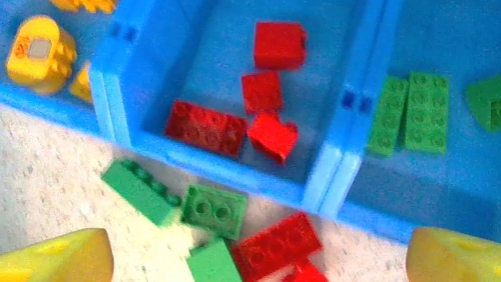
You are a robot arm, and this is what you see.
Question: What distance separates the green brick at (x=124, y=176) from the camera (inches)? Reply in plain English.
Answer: The z-distance from the camera to the green brick at (x=124, y=176) is 12.0 inches.

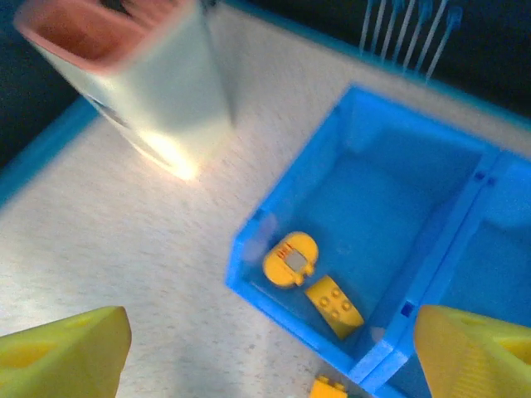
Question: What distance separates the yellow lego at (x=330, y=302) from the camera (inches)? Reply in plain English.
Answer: The z-distance from the camera to the yellow lego at (x=330, y=302) is 13.4 inches.

